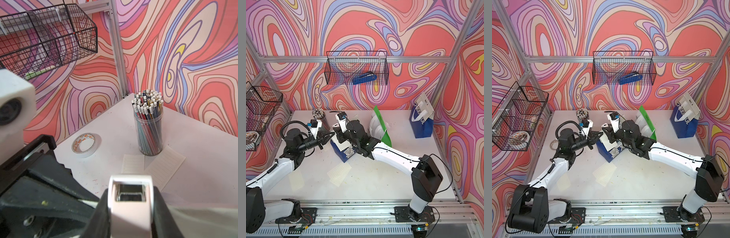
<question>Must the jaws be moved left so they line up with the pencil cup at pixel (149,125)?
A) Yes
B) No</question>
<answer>B</answer>
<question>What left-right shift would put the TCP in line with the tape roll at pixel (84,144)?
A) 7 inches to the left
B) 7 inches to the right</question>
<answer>A</answer>
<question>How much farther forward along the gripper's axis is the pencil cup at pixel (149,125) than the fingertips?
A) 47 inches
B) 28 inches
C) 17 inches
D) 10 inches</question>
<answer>D</answer>
